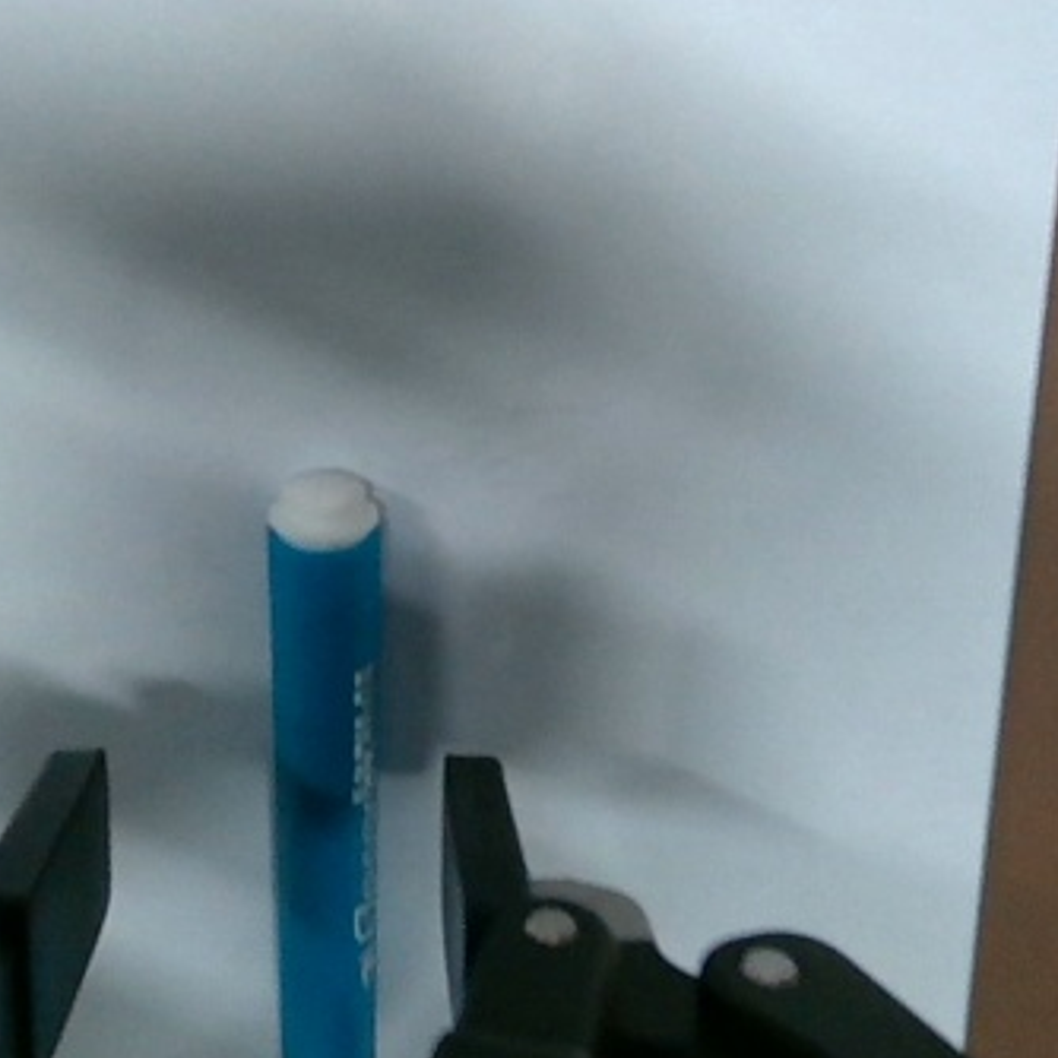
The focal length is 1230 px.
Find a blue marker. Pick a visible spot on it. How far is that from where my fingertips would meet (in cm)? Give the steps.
Where the fingertips would meet: at (281, 828), depth ≈ 16.4 cm
Blue marker: at (327, 803), depth ≈ 17.6 cm
Ahead = object depth - fingertip depth = 17.6 - 16.4 = 1.2 cm
Right of the fingertips ≈ 0.6 cm
Down from the fingertips ≈ 0.1 cm
Straight-line distance = √(ahead² + right² + down²) = √(1.2² + 0.6² + 0.1²) = 1.3 cm
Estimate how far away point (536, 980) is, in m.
0.108
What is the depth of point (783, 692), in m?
0.181
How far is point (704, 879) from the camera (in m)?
0.190
